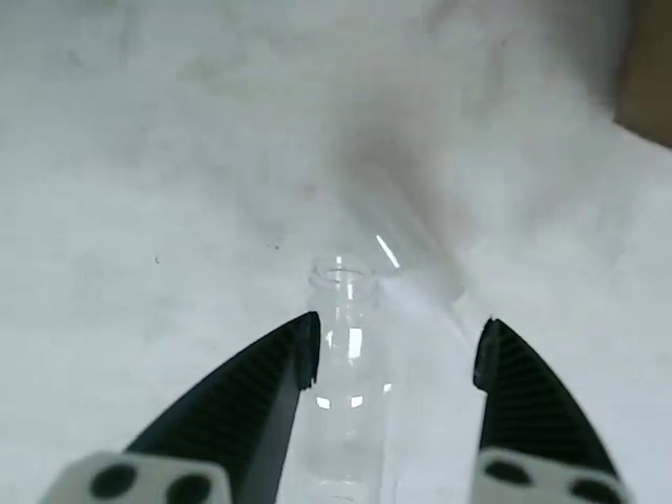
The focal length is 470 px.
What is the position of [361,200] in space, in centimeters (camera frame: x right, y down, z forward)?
(0.6, -1.6, 14.8)

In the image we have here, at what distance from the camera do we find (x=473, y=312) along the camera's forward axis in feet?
0.54

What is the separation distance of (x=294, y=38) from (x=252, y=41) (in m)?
0.01

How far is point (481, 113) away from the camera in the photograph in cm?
13.6

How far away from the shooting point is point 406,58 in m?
0.13

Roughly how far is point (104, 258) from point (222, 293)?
0.04m

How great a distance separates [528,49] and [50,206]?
5.98 inches

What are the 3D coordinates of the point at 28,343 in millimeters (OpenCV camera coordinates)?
(-118, 34, 178)

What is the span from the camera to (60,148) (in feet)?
0.48

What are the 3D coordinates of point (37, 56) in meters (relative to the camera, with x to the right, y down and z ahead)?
(-0.087, -0.056, 0.134)

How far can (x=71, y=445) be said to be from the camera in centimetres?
20.0

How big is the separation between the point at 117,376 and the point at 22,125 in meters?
0.10

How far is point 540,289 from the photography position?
15.9cm

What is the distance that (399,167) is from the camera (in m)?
0.14

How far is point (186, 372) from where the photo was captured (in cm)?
18.0

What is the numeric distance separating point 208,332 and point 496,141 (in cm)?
11.7

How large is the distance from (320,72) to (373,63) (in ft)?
0.05

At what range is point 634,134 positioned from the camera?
136 millimetres
